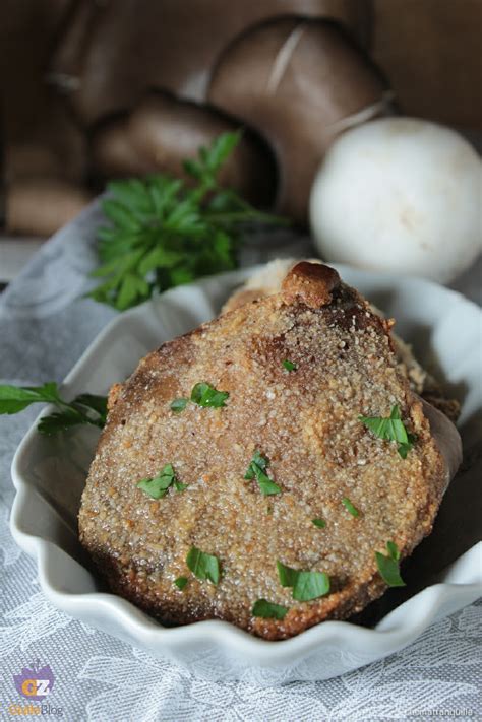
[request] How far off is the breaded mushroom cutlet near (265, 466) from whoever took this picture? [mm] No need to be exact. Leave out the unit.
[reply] 264
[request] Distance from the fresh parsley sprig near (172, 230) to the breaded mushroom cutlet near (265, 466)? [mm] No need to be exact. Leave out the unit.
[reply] 143
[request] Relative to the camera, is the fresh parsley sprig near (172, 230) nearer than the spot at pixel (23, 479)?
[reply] No.
